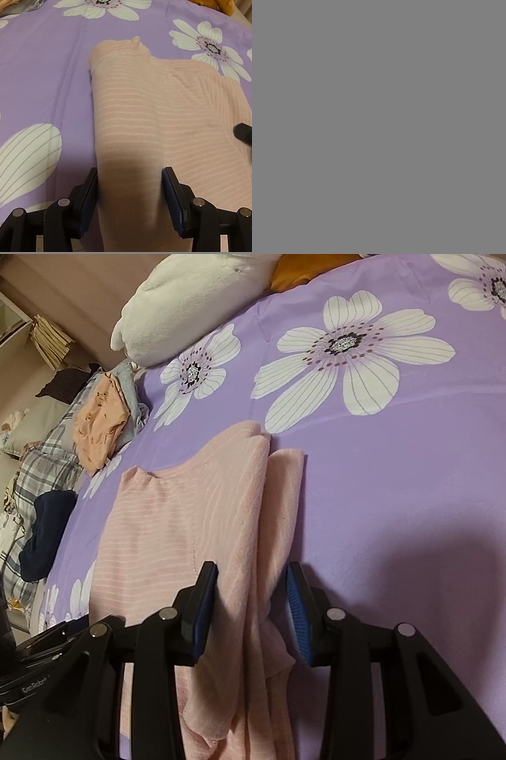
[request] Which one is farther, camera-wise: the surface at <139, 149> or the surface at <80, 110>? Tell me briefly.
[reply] My answer is the surface at <80, 110>.
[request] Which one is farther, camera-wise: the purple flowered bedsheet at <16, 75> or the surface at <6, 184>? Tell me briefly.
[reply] My answer is the purple flowered bedsheet at <16, 75>.
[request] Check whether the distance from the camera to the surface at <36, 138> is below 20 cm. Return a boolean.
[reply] true
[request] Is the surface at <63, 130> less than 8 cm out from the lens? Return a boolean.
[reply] false
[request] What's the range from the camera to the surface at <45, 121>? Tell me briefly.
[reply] The camera is 14.4 cm from the surface at <45, 121>.
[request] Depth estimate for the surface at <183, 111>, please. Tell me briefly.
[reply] Roughly 14.9 cm.
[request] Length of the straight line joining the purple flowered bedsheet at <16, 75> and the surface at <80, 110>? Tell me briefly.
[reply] Straight line: 10.8 cm.
